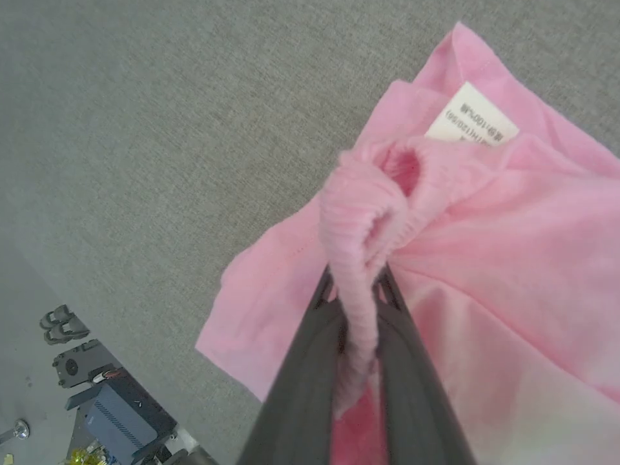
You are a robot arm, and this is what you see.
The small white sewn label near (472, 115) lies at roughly 13.1 centimetres from the camera.
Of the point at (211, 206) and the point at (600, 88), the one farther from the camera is the point at (211, 206).
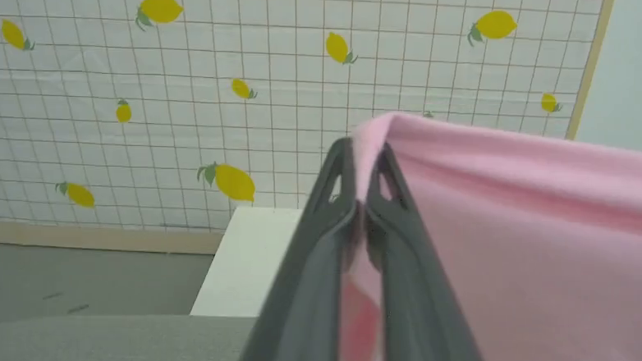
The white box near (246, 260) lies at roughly 70.9 centimetres from the camera.
